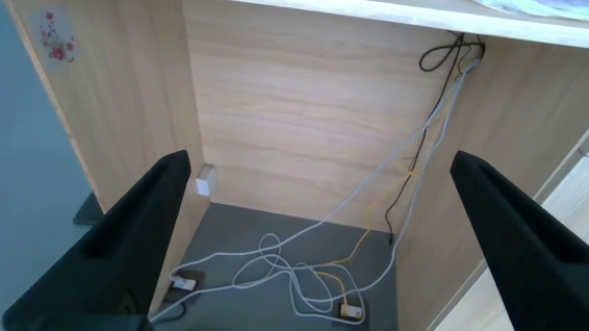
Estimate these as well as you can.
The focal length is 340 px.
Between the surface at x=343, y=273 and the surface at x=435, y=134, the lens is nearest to the surface at x=435, y=134.
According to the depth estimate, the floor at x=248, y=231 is 129.6 cm from the camera.
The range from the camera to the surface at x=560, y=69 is 52.9 cm.
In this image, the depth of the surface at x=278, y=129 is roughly 110.5 cm.
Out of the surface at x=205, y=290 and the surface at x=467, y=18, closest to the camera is the surface at x=467, y=18.
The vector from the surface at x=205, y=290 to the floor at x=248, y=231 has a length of 26.0 cm.
